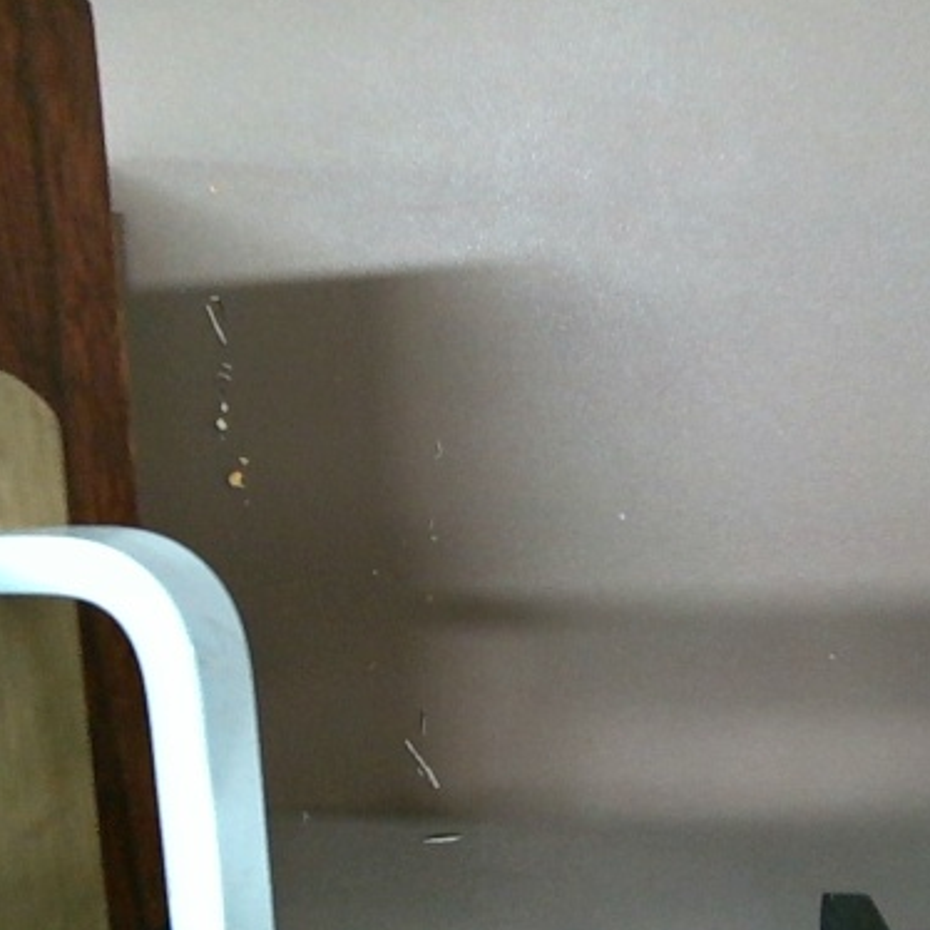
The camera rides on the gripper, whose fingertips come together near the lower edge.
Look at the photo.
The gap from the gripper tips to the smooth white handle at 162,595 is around 3in.
